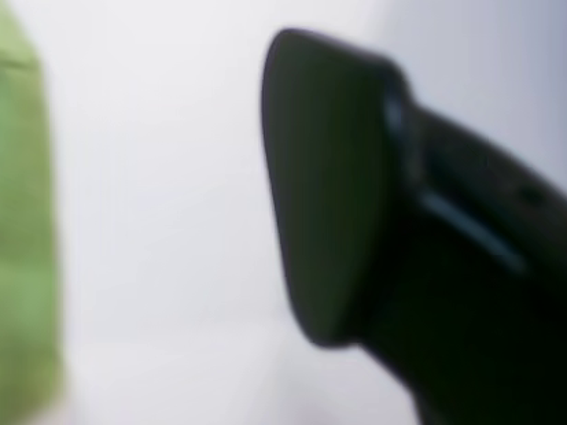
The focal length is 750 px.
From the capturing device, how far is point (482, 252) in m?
0.075

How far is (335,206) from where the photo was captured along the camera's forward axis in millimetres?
88

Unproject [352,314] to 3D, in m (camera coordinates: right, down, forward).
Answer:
(0.006, 0.011, 0.089)

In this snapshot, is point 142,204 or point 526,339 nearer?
point 526,339

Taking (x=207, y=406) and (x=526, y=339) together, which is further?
(x=207, y=406)

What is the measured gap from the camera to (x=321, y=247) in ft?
0.300

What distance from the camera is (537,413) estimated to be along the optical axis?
7.3 centimetres

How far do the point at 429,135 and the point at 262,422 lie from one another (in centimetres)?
19.5

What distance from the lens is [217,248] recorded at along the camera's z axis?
0.252 meters

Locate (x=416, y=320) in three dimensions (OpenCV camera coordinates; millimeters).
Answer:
(12, 10, 84)

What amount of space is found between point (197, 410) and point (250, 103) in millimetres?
102

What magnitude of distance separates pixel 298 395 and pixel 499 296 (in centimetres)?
20.3

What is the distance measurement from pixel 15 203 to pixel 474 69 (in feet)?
0.637

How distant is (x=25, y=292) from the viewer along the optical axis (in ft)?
0.695

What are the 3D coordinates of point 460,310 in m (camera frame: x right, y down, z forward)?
(0.015, 0.009, 0.079)

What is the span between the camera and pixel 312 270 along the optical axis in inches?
3.70

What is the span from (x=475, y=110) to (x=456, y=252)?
0.257 metres

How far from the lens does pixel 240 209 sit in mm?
258

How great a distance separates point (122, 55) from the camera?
0.766 feet

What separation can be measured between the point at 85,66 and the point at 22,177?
1.61 inches
